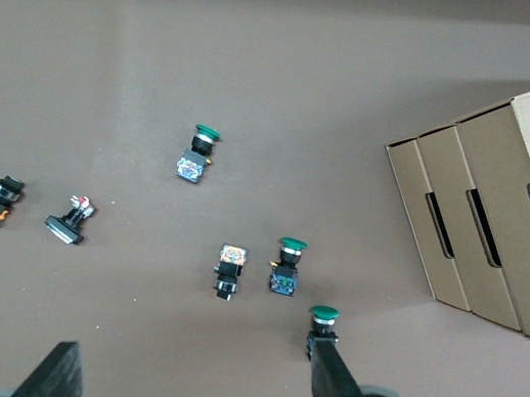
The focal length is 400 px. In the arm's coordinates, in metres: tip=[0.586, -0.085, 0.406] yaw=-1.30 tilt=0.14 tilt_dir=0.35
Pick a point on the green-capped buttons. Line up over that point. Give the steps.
Green-capped buttons: pixel (289, 265)
Going straight down, the gripper lands at: (216, 260)
Gap right in the image ≈ 0.104 m
Gap up in the image ≈ -0.008 m
Image right, in the arm's axes = (cos(yaw), sin(yaw)) = (cos(-1.30), sin(-1.30)) = (0.267, -0.964)
Image up, in the arm's axes = (-sin(yaw), cos(yaw)) = (0.964, 0.267)
Move = gap right × image right + gap up × image up = 0.104 × (0.267, -0.964) + (-0.008) × (0.964, 0.267) = (0.020, -0.102) m
Goal = tip + move = (0.586, -0.085) + (0.020, -0.102) = (0.606, -0.187) m
Length of the move = √(0.020² + (-0.102)²) = 0.104 m
Already lined up (within 0.02 m)? 0.104 ≥ 0.02, so no
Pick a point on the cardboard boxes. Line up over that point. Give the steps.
Cardboard boxes: pixel (491, 221)
Going straight down, the gripper lands at: (216, 260)
Gap right in the image ≈ 0.292 m
Gap up in the image ≈ 0.052 m
Image right, in the arm's axes = (cos(yaw), sin(yaw)) = (cos(-1.30), sin(-1.30)) = (0.267, -0.964)
Image up, in the arm's axes = (-sin(yaw), cos(yaw)) = (0.964, 0.267)
Move = gap right × image right + gap up × image up = 0.292 × (0.267, -0.964) + 0.052 × (0.964, 0.267) = (0.128, -0.268) m
Goal = tip + move = (0.586, -0.085) + (0.128, -0.268) = (0.714, -0.353) m
Length of the move = √(0.128² + (-0.268)²) = 0.297 m
Already lined up (within 0.02 m)? 0.297 ≥ 0.02, so no
